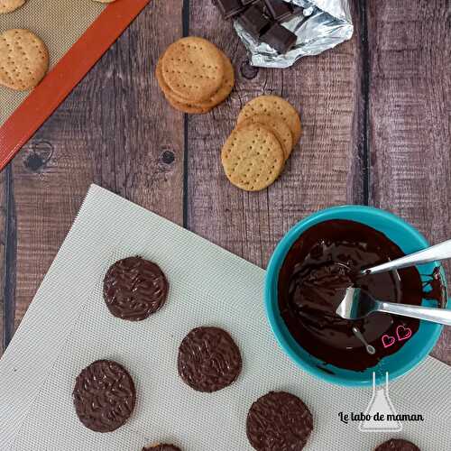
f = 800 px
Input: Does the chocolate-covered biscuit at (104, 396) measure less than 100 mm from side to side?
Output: Yes.
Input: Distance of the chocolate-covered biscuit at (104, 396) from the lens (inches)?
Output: 27.6 in.
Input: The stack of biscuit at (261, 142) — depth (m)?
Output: 0.697 m.
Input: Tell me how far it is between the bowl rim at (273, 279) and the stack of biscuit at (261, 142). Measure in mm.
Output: 131 mm.
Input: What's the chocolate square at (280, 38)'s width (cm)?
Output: 2.0 cm.
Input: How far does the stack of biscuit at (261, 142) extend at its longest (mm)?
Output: 87 mm.
